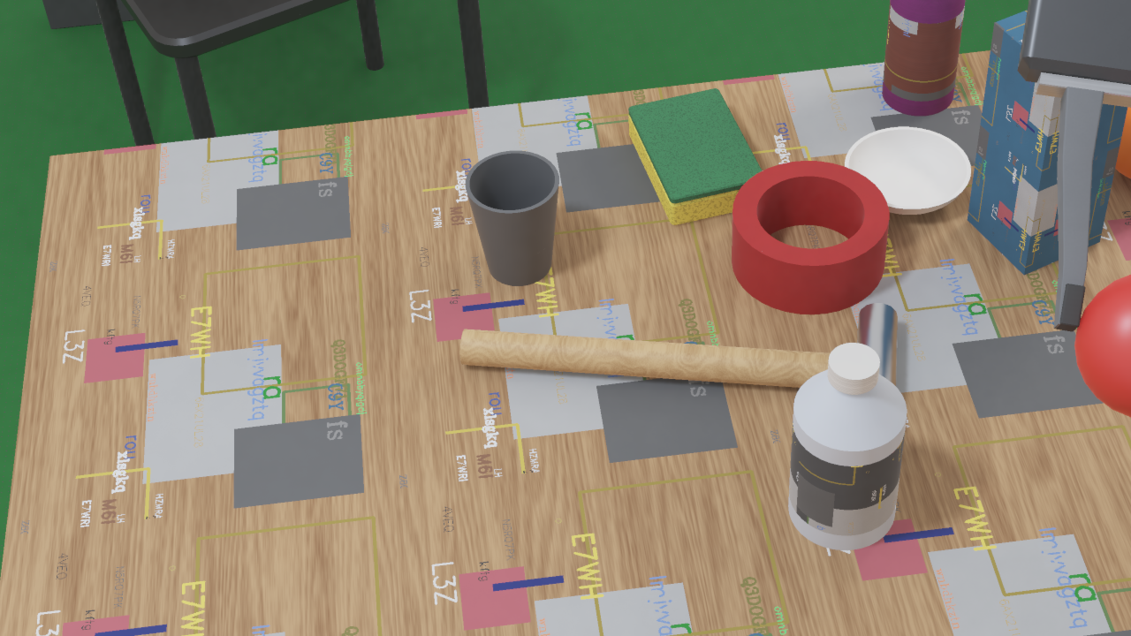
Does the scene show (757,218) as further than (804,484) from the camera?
Yes

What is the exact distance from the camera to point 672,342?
132.6cm

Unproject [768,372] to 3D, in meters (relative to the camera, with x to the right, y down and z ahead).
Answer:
(0.136, 0.037, 1.275)

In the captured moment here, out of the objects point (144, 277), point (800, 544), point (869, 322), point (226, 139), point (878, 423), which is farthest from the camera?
point (226, 139)

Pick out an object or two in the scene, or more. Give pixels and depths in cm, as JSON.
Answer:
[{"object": "cup", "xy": [518, 231], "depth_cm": 132.5}, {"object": "bowl", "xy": [911, 168], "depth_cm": 143.5}]

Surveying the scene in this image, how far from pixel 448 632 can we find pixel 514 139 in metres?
0.47

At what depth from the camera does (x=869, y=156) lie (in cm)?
143.6

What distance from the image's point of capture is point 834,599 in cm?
116.7

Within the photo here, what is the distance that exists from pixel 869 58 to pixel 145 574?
1938 mm

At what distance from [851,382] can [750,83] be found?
471 mm

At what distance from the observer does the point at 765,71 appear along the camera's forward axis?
9.518 feet

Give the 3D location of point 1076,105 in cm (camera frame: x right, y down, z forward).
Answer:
(22.7, -9.4, 84.2)

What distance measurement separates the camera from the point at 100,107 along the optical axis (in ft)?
9.59

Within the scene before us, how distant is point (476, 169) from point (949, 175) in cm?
35.9

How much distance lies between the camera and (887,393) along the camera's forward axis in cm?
113.3

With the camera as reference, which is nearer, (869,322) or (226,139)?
(869,322)

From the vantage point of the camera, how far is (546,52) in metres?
2.96

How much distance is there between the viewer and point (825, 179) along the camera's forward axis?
1368 millimetres
